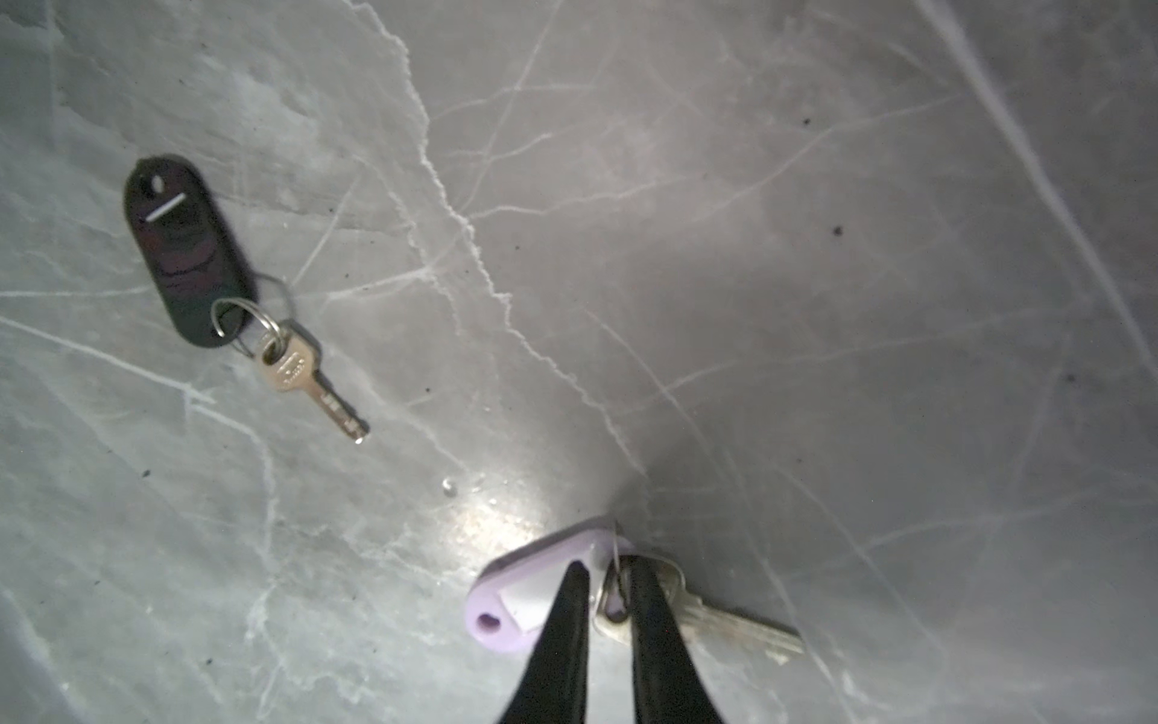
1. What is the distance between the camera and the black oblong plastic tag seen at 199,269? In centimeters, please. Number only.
10.5
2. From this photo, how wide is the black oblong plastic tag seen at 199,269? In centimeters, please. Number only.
2.3
